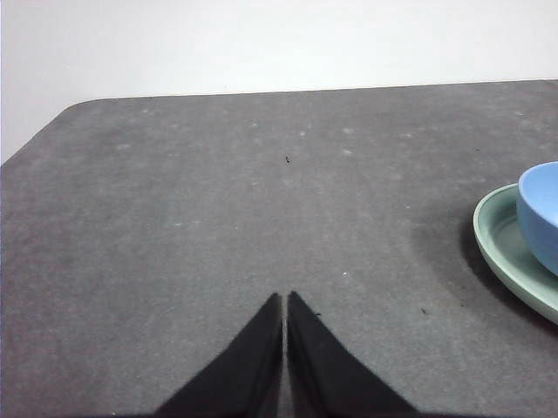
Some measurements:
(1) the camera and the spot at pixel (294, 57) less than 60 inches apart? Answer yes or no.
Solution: yes
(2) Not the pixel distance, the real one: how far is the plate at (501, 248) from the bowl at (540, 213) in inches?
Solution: 2.5
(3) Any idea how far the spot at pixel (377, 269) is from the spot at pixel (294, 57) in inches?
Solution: 18.4
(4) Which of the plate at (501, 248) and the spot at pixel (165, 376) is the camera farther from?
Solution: plate at (501, 248)
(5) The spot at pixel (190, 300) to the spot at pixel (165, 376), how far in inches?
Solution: 2.4
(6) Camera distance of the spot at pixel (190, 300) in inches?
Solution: 11.2
